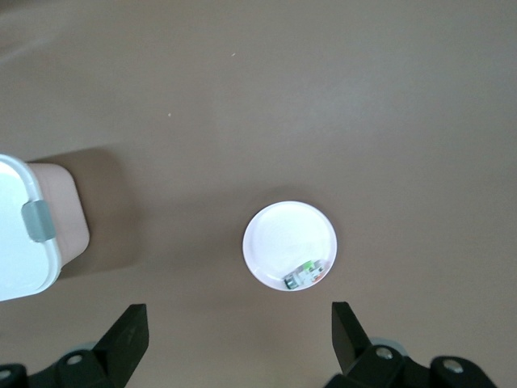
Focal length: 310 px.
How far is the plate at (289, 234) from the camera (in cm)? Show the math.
True size ≈ 18.4 cm
Edge pixels: (243, 246), (336, 246)
Apparent size = 336 - 243 = 93 px
Distance from the camera = focal length · true size / apparent size = 310 · 18.4 / 93 = 61.3 cm
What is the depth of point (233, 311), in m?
0.666
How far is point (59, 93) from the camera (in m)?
0.613
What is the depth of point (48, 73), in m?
0.608
